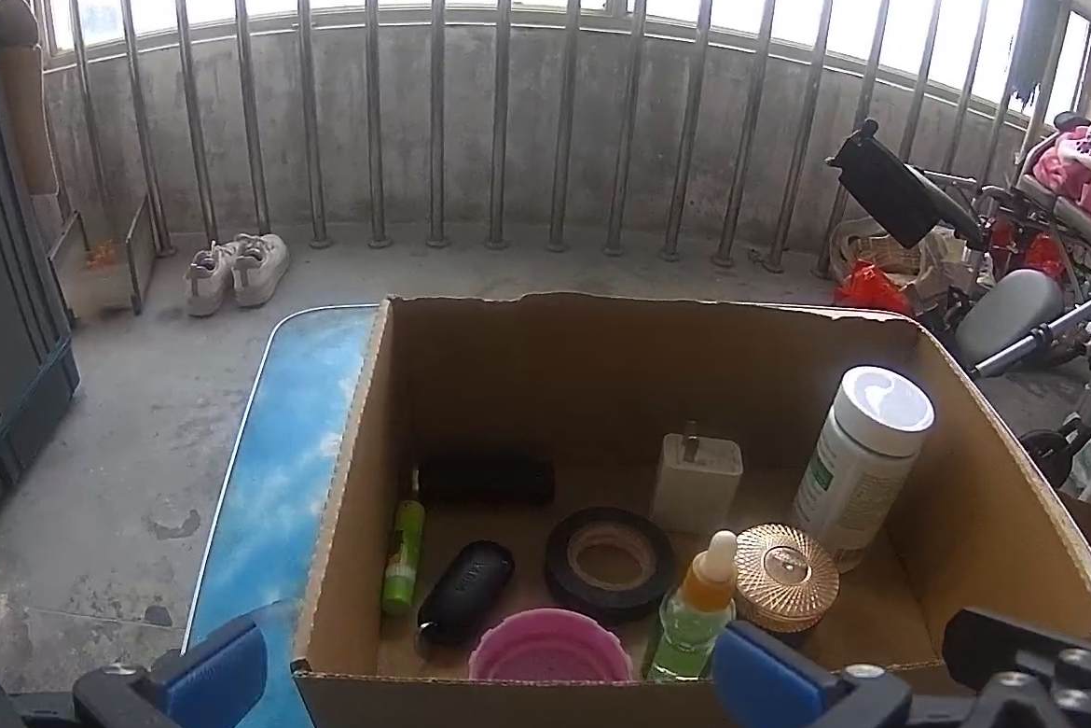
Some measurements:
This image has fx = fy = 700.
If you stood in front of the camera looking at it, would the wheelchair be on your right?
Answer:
no
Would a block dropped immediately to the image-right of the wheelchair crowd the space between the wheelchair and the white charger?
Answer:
no
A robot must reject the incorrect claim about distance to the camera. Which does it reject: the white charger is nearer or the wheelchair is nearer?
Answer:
the wheelchair is nearer
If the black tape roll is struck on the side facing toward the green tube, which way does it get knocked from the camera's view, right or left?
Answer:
right
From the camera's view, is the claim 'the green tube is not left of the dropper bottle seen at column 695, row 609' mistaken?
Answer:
yes
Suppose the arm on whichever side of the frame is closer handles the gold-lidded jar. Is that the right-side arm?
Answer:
yes
